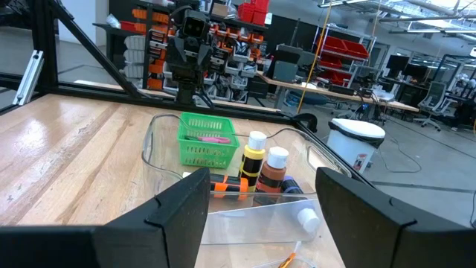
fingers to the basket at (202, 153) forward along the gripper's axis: 301 millimetres
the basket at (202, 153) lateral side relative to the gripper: left
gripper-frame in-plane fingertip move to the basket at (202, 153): 77 millimetres left, then 130 millimetres down
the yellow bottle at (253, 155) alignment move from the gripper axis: 12 millimetres right, then 106 millimetres down
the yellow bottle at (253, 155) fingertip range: 266 millimetres
